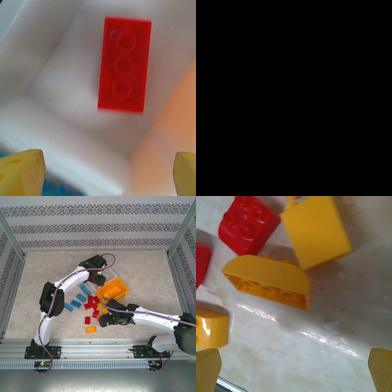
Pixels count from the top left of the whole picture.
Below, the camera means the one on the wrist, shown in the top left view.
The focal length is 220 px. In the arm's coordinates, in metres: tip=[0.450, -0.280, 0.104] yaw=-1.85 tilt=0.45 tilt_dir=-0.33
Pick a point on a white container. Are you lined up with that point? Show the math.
White container: at (12, 41)
Spot straight below the gripper: (106, 124)
Gap right in the image: about -0.048 m
Gap up in the image: about 0.054 m
Image right, in the arm's axes = (cos(yaw), sin(yaw)) = (cos(-1.85), sin(-1.85)) = (-0.276, -0.961)
Image up, in the arm's axes = (-sin(yaw), cos(yaw)) = (0.961, -0.276)
Move = gap right * image right + gap up * image up = -0.048 * (-0.276, -0.961) + 0.054 * (0.961, -0.276) = (0.065, 0.031) m
Target = tip + move = (0.450, -0.280) + (0.065, 0.031) = (0.515, -0.249) m
Length of the move = sqrt(0.065^2 + 0.031^2) = 0.072 m
Lined up (within 0.02 m)? 0.072 >= 0.02, so no
